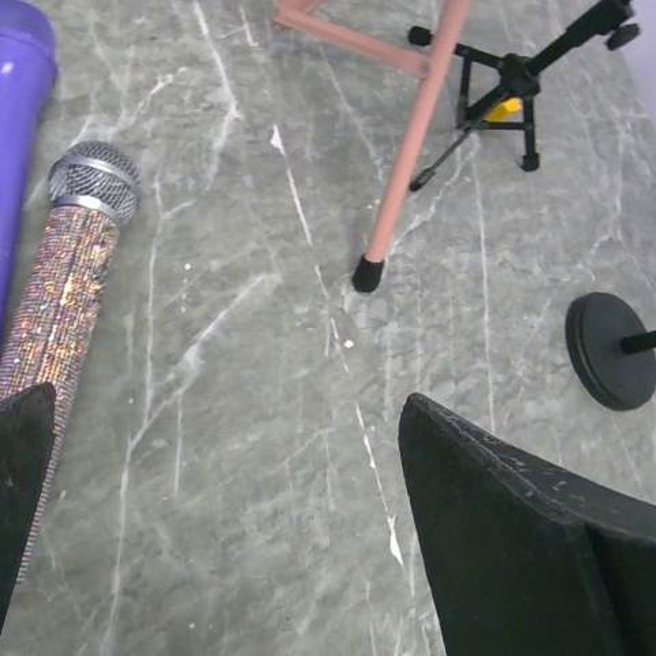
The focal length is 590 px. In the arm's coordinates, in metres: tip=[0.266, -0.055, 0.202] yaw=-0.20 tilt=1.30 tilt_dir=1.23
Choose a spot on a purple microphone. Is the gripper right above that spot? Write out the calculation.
Purple microphone: at (11, 62)
Where the gripper would land: (75, 483)
Error right in the picture ~ -0.070 m
Error up in the picture ~ 0.209 m
Picture right, in the arm's axes = (cos(yaw), sin(yaw)) = (cos(-0.20), sin(-0.20)) = (0.980, -0.199)
Picture up, in the arm's axes = (-sin(yaw), cos(yaw)) = (0.199, 0.980)
Move = error right * picture right + error up * picture up = -0.070 * (0.980, -0.199) + 0.209 * (0.199, 0.980) = (-0.027, 0.219) m
Goal = tip + move = (0.266, -0.055) + (-0.027, 0.219) = (0.239, 0.164) m
Length of the move = sqrt((-0.027)**2 + 0.219**2) = 0.221 m
Lined up (within 0.02 m)? 0.221 >= 0.02, so no
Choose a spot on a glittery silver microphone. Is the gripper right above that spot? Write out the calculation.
Glittery silver microphone: at (92, 171)
Where the gripper would land: (75, 483)
Error right in the picture ~ -0.021 m, after correcting for the viewing angle (in raw pixels, the point is right of the landing spot)
Error up in the picture ~ 0.154 m
Picture right, in the arm's axes = (cos(yaw), sin(yaw)) = (cos(-0.20), sin(-0.20)) = (0.980, -0.199)
Picture up, in the arm's axes = (-sin(yaw), cos(yaw)) = (0.199, 0.980)
Move = error right * picture right + error up * picture up = -0.021 * (0.980, -0.199) + 0.154 * (0.199, 0.980) = (0.010, 0.155) m
Goal = tip + move = (0.266, -0.055) + (0.010, 0.155) = (0.276, 0.100) m
Length of the move = sqrt(0.010**2 + 0.155**2) = 0.155 m
Lined up (within 0.02 m)? 0.155 >= 0.02, so no
